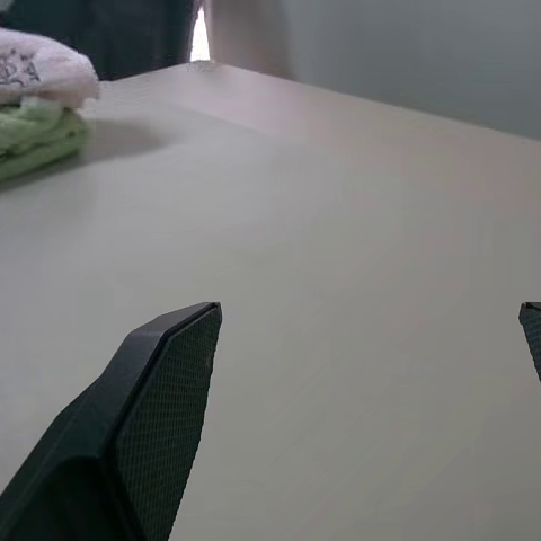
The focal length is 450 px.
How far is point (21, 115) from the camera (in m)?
0.425
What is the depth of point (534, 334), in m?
0.097
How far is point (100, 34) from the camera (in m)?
0.859
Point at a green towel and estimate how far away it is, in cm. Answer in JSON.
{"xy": [16, 140], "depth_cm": 42.5}
